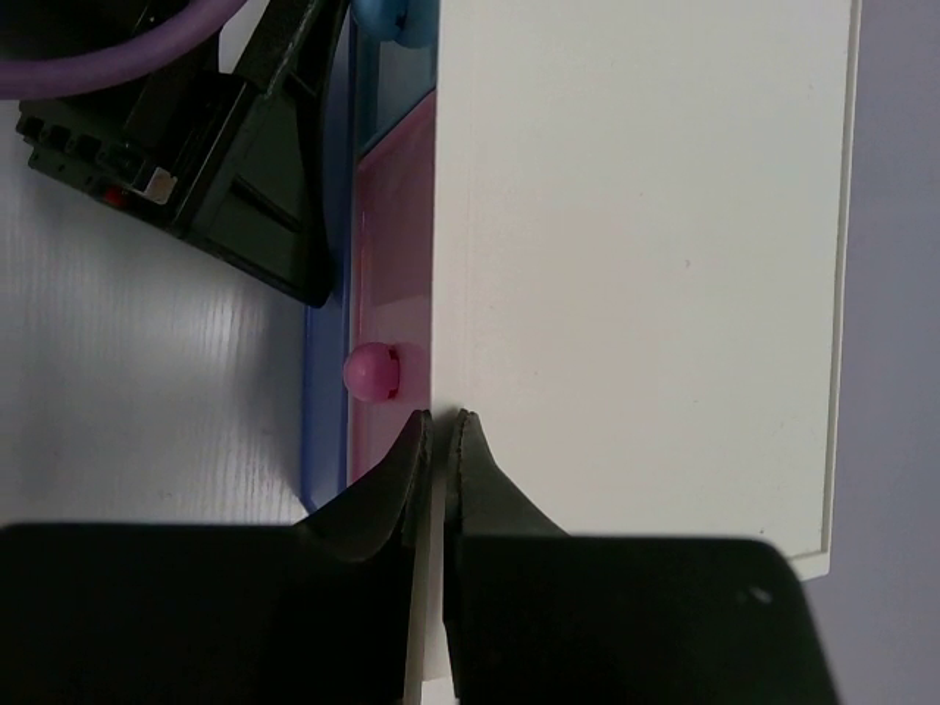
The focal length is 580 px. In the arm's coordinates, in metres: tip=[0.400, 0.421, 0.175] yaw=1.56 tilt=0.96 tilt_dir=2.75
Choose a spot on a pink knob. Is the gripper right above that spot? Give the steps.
Pink knob: pixel (370, 370)
Going straight down, the gripper lands at: (392, 409)
Offset right in the picture: about -0.010 m
Offset up in the picture: about 0.013 m
Picture right, in the arm's axes = (cos(yaw), sin(yaw)) = (cos(1.56), sin(1.56)) = (0.011, 1.000)
Picture up, in the arm's axes = (-sin(yaw), cos(yaw)) = (-1.000, 0.011)
Move = offset right * picture right + offset up * picture up = -0.010 * (0.011, 1.000) + 0.013 * (-1.000, 0.011) = (-0.013, -0.010) m
Target = tip + move = (0.400, 0.421) + (-0.013, -0.010) = (0.387, 0.411) m
Length of the move = sqrt((-0.013)^2 + (-0.010)^2) = 0.016 m
Lined up (within 0.02 m)? 0.016 < 0.02, so yes
